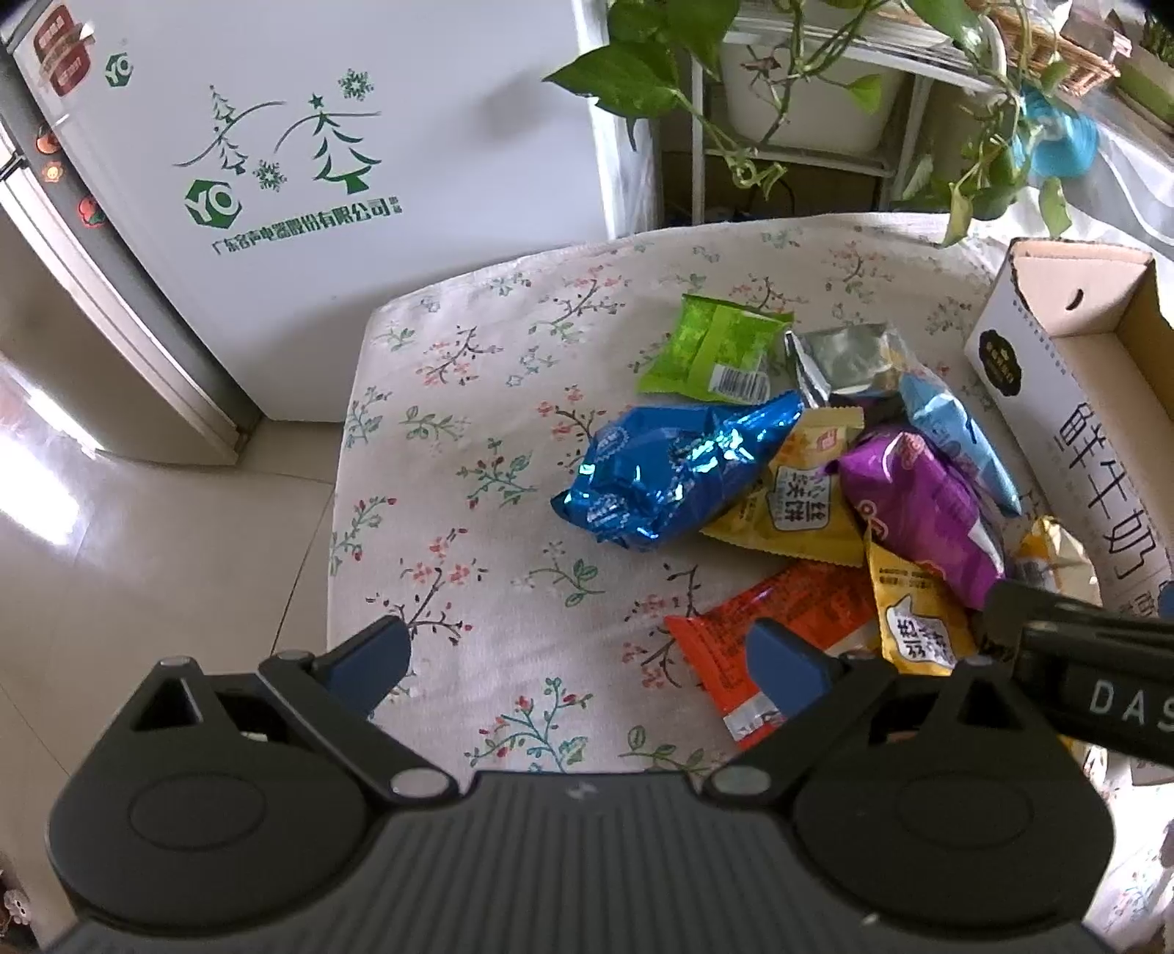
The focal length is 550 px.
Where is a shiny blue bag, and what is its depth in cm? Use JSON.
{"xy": [658, 472], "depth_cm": 18.7}
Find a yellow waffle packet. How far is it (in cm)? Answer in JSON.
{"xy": [797, 511], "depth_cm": 20.8}
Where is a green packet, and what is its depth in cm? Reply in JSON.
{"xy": [719, 349], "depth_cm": 27.8}
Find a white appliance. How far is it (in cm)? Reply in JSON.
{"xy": [295, 166], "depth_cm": 31.3}
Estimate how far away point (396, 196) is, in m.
0.338
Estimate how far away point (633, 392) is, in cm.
28.9
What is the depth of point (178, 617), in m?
0.582
